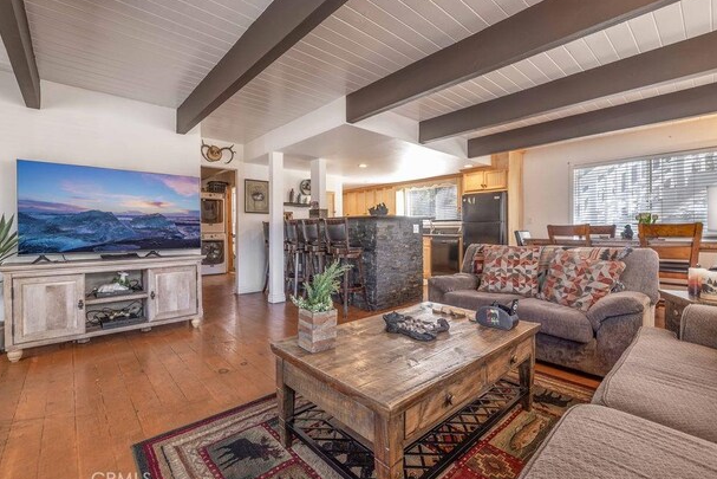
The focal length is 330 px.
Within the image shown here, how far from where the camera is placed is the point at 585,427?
983 mm

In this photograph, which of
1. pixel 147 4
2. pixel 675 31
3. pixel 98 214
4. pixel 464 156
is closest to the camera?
pixel 147 4

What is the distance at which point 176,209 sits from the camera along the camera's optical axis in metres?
3.65

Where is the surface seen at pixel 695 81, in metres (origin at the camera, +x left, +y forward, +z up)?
(-3.28, 3.21, 1.54)

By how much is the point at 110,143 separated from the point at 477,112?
4.04 meters

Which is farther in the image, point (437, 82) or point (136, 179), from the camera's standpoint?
point (136, 179)

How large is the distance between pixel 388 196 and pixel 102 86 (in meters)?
6.14

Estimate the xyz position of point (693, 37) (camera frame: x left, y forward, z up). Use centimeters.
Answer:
(-255, 251, 154)

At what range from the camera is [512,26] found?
7.32ft

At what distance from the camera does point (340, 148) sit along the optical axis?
4.61 m

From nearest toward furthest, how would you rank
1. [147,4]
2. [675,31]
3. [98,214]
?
1. [147,4]
2. [675,31]
3. [98,214]

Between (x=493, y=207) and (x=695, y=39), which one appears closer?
(x=695, y=39)

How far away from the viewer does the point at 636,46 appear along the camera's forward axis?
2644 millimetres

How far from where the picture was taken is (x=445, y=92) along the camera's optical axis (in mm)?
3547

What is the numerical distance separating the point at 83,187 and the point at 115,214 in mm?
347

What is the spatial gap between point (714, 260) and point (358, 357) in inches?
212

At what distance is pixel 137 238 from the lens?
342cm

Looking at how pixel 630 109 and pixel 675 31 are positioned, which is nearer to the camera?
pixel 675 31

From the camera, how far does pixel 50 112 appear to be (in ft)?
10.3

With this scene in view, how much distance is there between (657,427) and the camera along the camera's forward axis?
98 centimetres

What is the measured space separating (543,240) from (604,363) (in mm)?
2485

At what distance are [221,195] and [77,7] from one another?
591cm

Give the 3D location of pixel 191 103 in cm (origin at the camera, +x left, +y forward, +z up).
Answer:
(170, 338, 139)
